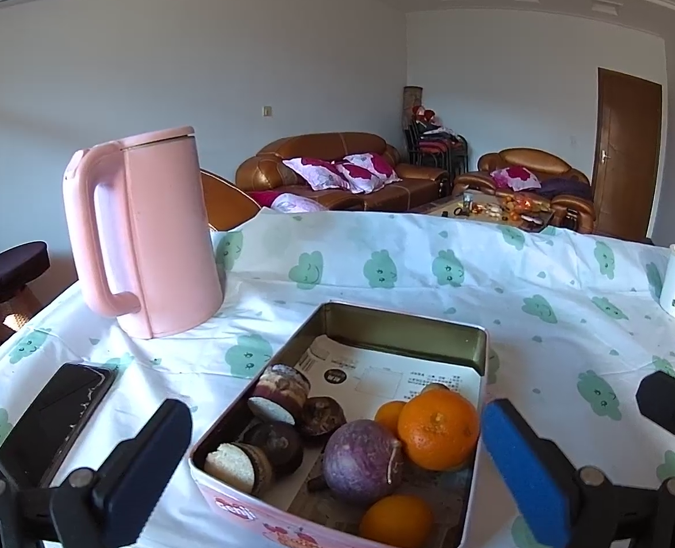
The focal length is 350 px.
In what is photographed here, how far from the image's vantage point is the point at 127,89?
5.891 feet

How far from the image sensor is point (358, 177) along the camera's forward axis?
282.6 centimetres

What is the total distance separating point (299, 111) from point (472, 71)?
8.158 ft

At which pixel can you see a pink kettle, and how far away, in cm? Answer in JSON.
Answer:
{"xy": [150, 237], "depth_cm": 31.2}

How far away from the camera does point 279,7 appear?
8.228 ft

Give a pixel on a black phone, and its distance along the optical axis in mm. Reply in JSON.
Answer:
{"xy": [53, 421], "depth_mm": 205}

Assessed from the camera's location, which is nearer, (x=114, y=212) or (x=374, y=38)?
(x=114, y=212)

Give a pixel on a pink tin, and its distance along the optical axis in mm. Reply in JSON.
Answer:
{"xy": [288, 530], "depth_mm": 136}

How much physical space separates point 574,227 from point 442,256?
10.514 feet

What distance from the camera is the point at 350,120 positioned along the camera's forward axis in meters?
3.617

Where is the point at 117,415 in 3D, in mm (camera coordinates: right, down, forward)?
(-183, 113, 232)

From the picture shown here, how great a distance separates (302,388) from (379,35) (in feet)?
15.326

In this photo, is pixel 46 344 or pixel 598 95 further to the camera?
pixel 598 95

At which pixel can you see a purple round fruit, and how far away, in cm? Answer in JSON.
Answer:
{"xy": [360, 461], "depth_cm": 16.0}

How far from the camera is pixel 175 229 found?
1.083ft

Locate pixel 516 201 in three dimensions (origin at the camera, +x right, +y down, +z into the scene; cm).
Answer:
(120.9, -50.8, 213.5)

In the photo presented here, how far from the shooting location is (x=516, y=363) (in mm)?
293

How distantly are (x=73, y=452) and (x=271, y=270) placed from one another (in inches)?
12.97

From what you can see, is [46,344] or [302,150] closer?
[46,344]

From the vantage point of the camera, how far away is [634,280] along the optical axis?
42.7cm

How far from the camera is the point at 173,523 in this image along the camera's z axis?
154 millimetres
